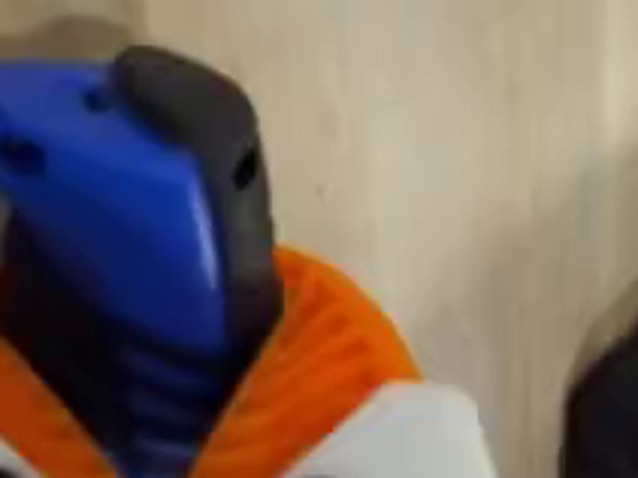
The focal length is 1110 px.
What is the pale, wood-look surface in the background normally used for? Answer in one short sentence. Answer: It normally gives a flat, steady place for things to rest on.
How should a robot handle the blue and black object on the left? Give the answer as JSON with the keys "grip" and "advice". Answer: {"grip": "firm but gentle", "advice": "Hold it securely by its solid body and move slowly so it does not slip or get knocked."}
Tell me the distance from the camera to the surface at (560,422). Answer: approx. 420 mm
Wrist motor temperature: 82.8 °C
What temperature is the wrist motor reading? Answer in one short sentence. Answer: The wrist motor temperature is 82.8 °C.
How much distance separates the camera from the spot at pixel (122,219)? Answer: approx. 151 mm
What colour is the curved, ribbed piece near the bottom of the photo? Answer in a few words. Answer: Bright orange.
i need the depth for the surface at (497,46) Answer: approx. 282 mm
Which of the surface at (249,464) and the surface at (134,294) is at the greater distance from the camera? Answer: the surface at (134,294)
